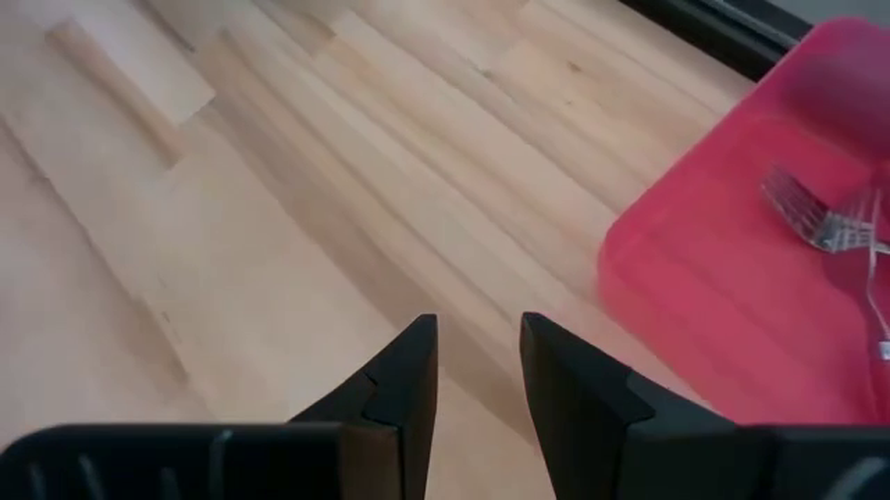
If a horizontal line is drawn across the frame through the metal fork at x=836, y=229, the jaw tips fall below it.
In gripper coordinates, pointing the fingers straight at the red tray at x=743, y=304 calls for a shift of 0.155 metres to the right and 0.058 metres down.
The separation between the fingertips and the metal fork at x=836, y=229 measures 0.252 metres.
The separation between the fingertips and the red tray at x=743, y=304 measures 0.208 metres.
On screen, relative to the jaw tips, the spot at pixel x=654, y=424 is lower.
